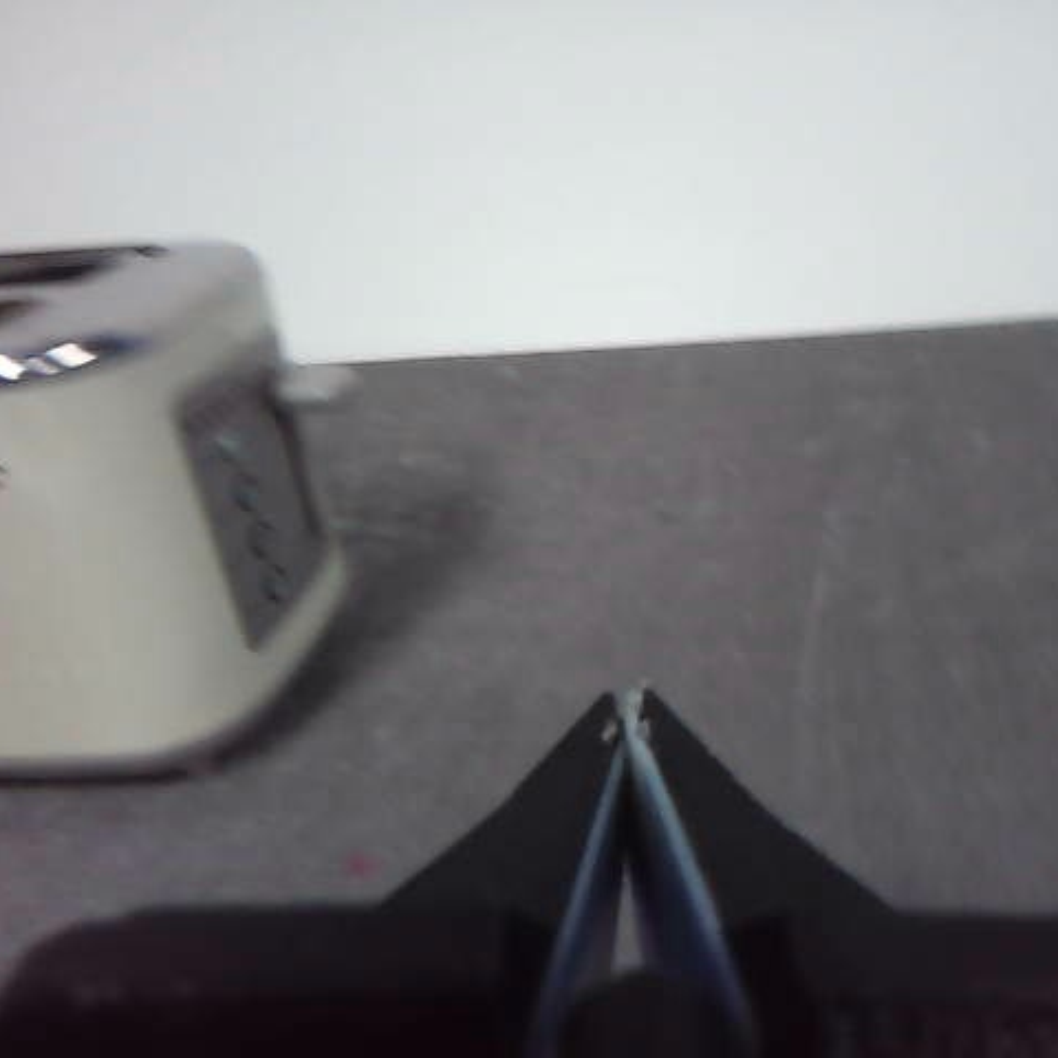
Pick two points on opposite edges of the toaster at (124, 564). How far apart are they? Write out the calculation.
Actual span ≈ 20.9 cm
Edges: (124, 247), (124, 770)
Span in the image = 770 − 247 = 523 px
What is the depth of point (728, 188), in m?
0.74
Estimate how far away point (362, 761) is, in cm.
40.3
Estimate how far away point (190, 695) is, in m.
0.38
